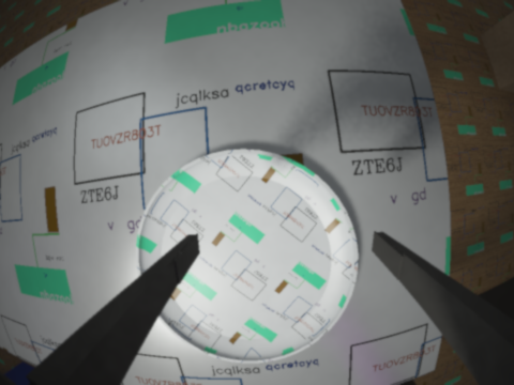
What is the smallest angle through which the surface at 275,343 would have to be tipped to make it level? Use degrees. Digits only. 26
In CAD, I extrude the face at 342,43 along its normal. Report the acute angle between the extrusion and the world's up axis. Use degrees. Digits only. 0
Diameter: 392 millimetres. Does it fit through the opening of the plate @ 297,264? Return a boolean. False
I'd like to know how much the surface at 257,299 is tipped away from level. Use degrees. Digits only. 0
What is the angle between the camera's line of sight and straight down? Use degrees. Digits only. 3
